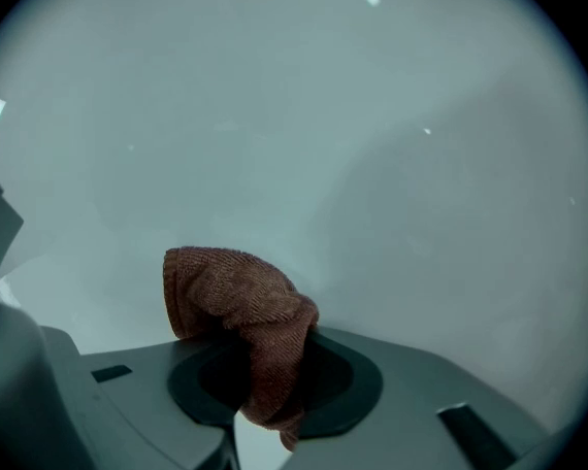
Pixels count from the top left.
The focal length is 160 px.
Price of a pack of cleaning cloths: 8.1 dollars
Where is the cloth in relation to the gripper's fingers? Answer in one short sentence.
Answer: The cloth is between the gripper's fingers.
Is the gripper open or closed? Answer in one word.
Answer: Closed
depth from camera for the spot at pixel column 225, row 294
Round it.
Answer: about 3 in
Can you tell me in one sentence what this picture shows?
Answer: A gripper is holding a crumpled brown cloth in front of a plain, pale, shiny surface.
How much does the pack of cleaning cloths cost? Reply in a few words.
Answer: 8.1 dollars
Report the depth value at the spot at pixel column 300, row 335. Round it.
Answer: about 3 in
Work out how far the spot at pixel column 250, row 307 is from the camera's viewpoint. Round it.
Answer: about 3 in
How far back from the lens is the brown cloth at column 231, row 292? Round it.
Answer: about 3 in
